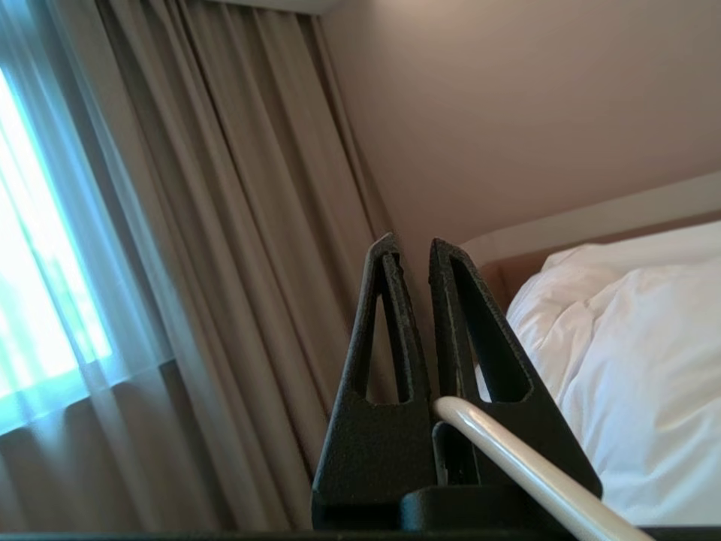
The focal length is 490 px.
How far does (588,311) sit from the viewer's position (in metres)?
1.031

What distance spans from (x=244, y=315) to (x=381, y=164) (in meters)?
0.983

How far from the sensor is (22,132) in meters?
1.490

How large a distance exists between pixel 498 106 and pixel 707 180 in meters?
0.760

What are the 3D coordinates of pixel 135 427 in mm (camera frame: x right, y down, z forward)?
(-691, 484, 1501)

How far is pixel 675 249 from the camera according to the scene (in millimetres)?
1158

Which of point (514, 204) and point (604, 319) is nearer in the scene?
point (604, 319)

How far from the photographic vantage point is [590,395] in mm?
886

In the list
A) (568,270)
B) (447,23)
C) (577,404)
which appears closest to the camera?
(577,404)

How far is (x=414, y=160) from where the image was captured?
211.5 cm

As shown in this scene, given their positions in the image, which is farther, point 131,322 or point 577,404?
point 131,322

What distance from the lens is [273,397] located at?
1699 millimetres

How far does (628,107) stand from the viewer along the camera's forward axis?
1540 millimetres

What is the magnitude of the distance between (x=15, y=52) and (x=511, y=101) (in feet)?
5.439

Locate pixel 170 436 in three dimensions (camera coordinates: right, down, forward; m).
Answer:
(-0.608, 0.530, 1.558)

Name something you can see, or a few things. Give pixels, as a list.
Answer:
- hanger rod (523, 466)

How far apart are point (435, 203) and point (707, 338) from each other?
1388 mm

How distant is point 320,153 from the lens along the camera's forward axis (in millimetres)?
2125
